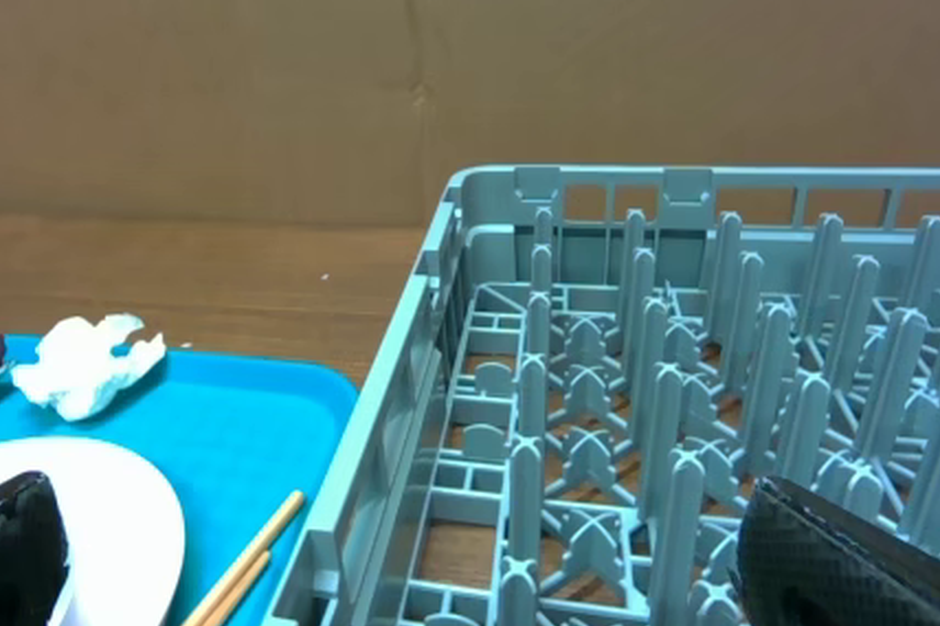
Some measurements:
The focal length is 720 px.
> Hooking the white tissue and towing it leftward across the picture would take it which way, toward the centre or away from the centre?
away from the centre
> If the gripper shifted slightly right, as seen from its camera, would its distance to the white tissue become larger or smaller?
larger
